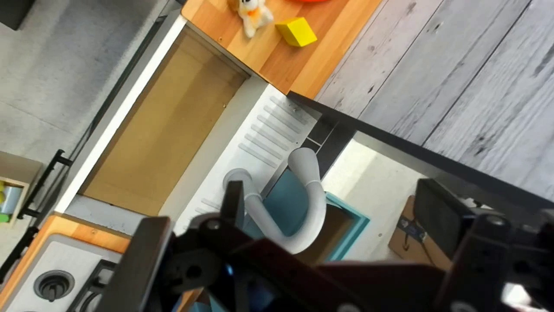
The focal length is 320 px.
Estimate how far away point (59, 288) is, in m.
0.45
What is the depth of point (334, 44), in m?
0.52
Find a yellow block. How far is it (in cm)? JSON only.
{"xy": [295, 29], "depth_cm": 44.6}
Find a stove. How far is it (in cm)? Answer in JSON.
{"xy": [64, 281], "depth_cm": 45.6}
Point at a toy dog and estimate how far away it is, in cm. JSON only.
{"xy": [254, 13], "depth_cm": 42.8}
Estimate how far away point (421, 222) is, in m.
0.15
